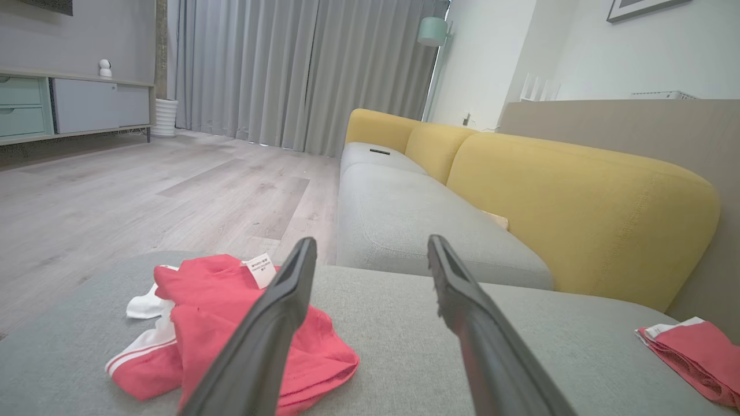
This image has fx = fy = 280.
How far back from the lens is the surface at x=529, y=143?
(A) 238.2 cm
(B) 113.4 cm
(B)

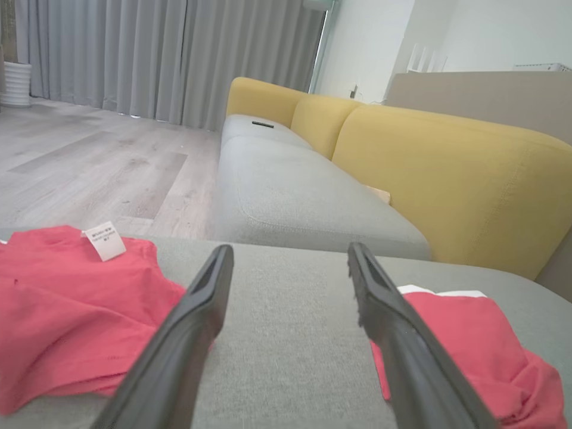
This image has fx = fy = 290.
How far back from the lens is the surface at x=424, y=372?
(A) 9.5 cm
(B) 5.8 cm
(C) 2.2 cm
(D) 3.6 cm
(B)

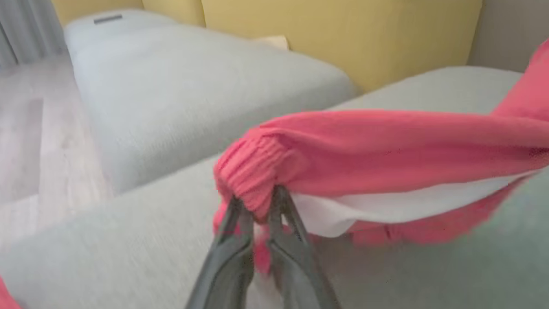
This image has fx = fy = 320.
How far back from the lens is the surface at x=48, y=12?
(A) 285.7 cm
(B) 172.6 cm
(A)

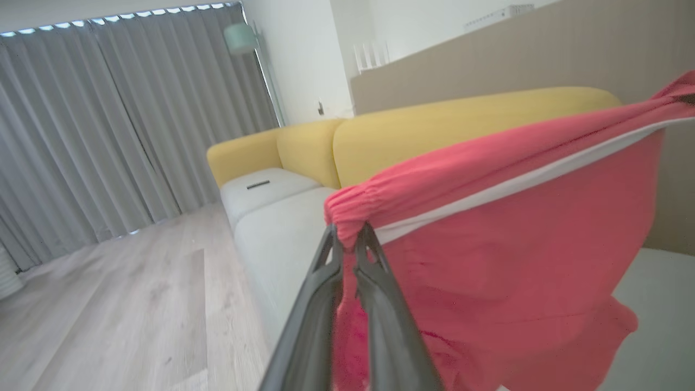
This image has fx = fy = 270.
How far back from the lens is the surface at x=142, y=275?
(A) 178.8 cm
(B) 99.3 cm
(A)

